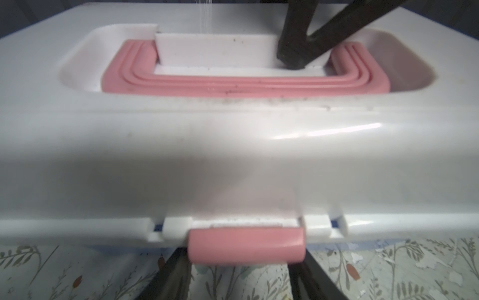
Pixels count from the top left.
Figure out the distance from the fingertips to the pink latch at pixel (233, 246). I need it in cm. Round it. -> 4 cm
